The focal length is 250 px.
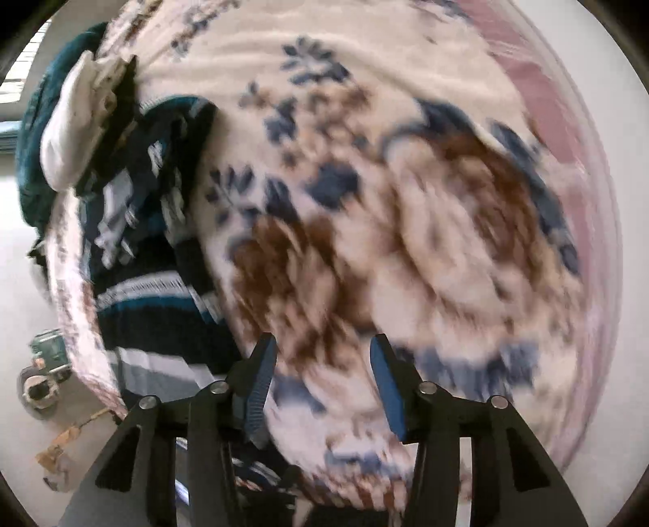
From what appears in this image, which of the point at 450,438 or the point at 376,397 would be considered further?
the point at 376,397

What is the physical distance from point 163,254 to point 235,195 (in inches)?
4.80

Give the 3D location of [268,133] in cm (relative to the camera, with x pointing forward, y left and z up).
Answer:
(19.0, 5.1, 12.9)

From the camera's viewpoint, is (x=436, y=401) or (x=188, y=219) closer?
(x=436, y=401)

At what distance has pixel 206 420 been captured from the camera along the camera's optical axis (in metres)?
0.056

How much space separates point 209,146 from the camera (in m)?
0.210

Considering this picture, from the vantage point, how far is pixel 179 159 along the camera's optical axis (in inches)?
8.12

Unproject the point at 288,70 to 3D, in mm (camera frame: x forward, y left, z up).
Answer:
(173, 36, 198)

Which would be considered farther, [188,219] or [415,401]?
[188,219]

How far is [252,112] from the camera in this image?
19.1cm

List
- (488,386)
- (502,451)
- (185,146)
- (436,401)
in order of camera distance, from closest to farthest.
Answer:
(502,451)
(436,401)
(488,386)
(185,146)

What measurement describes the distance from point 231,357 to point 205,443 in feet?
0.645

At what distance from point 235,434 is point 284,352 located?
148 mm

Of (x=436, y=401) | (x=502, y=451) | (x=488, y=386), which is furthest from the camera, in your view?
(x=488, y=386)

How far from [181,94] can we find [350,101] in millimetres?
235

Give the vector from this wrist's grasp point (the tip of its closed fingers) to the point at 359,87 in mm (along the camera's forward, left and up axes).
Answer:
(29, -27, 193)

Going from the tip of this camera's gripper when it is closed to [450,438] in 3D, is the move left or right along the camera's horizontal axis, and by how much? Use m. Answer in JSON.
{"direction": "right", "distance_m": 0.032}

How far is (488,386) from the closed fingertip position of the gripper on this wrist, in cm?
13.6

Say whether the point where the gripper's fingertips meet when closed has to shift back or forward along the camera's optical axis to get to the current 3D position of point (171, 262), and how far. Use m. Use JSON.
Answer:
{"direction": "forward", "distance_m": 0.111}

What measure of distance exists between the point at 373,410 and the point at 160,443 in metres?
0.175

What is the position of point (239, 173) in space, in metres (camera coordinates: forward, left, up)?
(0.204, 0.079, 0.096)

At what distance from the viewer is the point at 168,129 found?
0.638 feet

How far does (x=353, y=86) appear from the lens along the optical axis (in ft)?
0.523

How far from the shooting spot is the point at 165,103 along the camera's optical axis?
0.199 m

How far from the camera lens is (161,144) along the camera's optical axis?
0.645ft

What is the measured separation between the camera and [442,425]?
0.054 meters

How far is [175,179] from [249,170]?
3.62 inches
